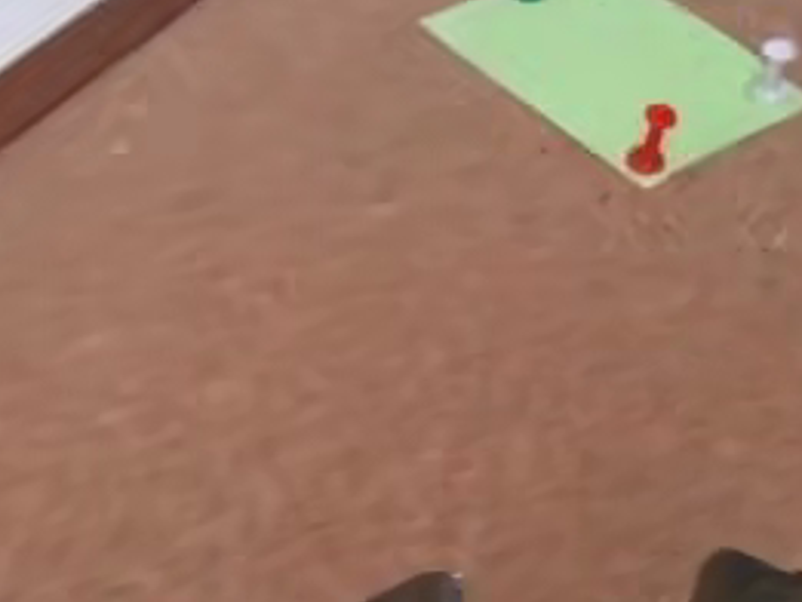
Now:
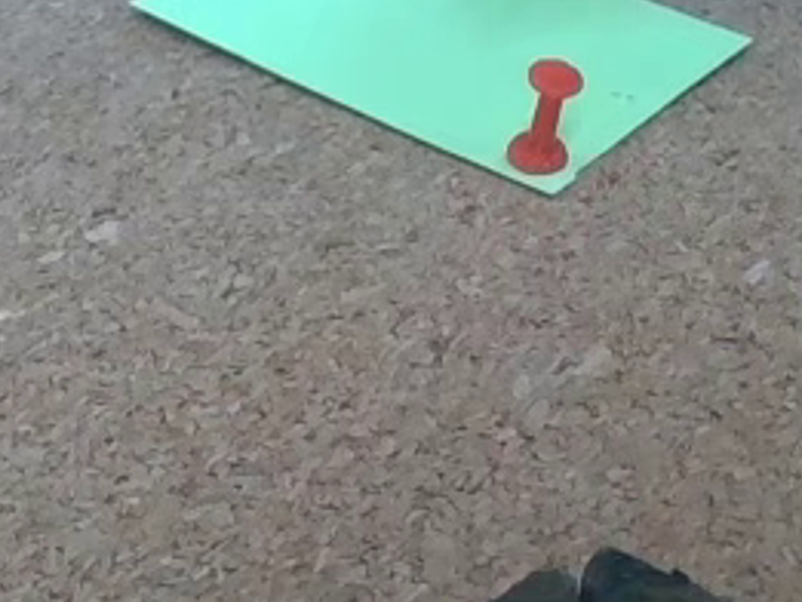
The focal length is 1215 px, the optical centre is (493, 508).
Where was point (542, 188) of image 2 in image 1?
[644, 184]
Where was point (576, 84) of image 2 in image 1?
[671, 111]
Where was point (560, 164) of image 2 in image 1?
[659, 168]
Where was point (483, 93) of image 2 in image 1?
[610, 116]
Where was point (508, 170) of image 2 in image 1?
[625, 170]
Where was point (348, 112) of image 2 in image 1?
[523, 129]
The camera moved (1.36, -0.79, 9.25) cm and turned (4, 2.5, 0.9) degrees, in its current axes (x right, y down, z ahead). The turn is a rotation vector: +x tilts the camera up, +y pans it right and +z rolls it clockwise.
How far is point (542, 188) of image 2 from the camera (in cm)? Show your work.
Same point in image 1: (644, 184)
Lens distortion: small
Without the rotation = (644, 184) rotated by (-4, -2.5, -0.9) degrees = (584, 273)
Parallax in y = 273 − 188 = 85 px
Pixels from centre = 273 − 508 = -235 px
Depth = (focal length × move down − pixels from centre × move ahead) / parallax = (1215 × (-0.79) − (-235) × 9.25) / 85 = (-959.85 − (-2173.75)) / 85 = 1213.9 / 85 = 14.3 cm
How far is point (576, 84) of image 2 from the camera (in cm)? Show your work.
Same point in image 1: (671, 111)
Lens distortion: small
Without the rotation = (671, 111) rotated by (-4, -2.5, -0.9) degrees = (609, 203)
Parallax in y = 203 − 84 = 119 px
Pixels from centre = 203 − 508 = -305 px
Depth = (focal length × move down − pixels from centre × move ahead) / parallax = (1215 × (-0.79) − (-305) × 9.25) / 119 = (-959.85 − (-2821.25)) / 119 = 1861.4 / 119 = 15.6 cm
